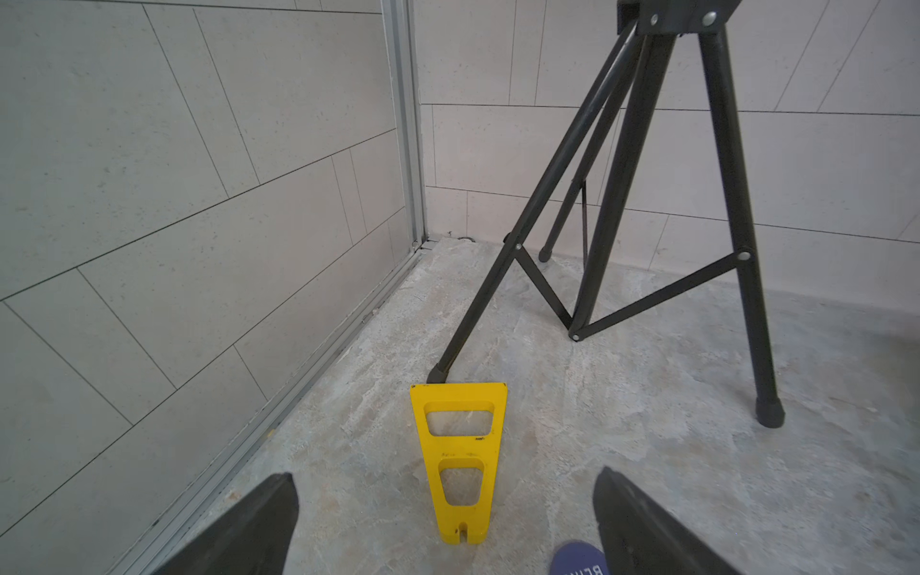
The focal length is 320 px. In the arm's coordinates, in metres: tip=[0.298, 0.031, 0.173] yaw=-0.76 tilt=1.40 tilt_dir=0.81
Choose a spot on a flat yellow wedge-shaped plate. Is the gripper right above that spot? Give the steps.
Flat yellow wedge-shaped plate: pixel (460, 463)
Spot straight below the gripper: below the picture
Error right in the picture ≈ 0.006 m
Error up in the picture ≈ 0.091 m
Picture right, in the arm's axes = (cos(yaw), sin(yaw)) = (cos(-0.76), sin(-0.76)) = (0.725, -0.689)
Picture up, in the arm's axes = (-sin(yaw), cos(yaw)) = (0.689, 0.725)
Move = error right × picture right + error up × picture up = 0.006 × (0.725, -0.689) + 0.091 × (0.689, 0.725) = (0.067, 0.062) m
Target = tip + move = (0.298, 0.031) + (0.067, 0.062) = (0.365, 0.093) m
Distance to move = √(0.067² + 0.062²) = 0.091 m
Lined up (within 0.02 m)? 0.091 ≥ 0.02, so no
